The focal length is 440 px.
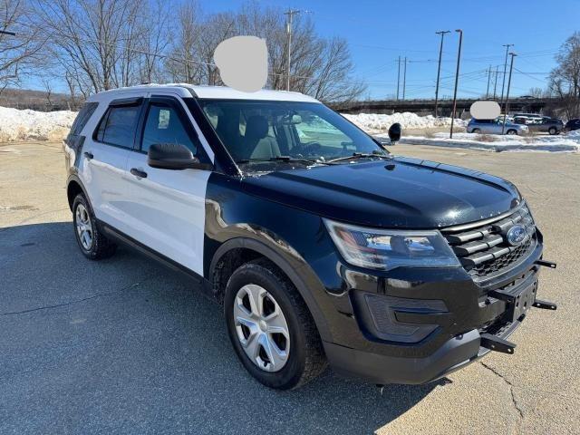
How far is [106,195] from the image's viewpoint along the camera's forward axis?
4.30 meters

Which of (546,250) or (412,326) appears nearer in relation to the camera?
(412,326)

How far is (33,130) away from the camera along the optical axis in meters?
22.2

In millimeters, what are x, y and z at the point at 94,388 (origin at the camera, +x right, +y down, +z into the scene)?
(-1210, 1058, 2717)

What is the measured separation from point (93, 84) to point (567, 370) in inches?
1360

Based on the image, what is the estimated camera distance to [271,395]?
267cm

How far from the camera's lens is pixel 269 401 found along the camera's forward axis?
261 centimetres

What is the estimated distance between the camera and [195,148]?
3104mm

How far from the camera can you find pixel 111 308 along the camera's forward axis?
3.81m

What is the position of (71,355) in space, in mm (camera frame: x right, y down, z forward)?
(-1536, 970, 3078)

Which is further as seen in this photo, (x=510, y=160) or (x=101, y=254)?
(x=510, y=160)

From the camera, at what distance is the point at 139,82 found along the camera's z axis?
3356 centimetres

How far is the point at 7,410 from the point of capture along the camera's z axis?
2.51 metres

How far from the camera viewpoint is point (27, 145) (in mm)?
19672

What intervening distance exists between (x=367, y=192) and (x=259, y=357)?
48.5 inches

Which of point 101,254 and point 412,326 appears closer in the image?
point 412,326

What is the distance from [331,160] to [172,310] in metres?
1.86

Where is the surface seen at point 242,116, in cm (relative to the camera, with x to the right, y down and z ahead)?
(-36, -77, 336)

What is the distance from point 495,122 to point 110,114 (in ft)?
123

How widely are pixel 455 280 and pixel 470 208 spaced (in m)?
0.46

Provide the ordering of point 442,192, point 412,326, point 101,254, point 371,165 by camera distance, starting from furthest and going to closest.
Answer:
point 101,254 > point 371,165 > point 442,192 > point 412,326

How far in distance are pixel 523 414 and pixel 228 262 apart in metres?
1.98

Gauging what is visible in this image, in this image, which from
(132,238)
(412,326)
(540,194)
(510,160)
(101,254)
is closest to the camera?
(412,326)
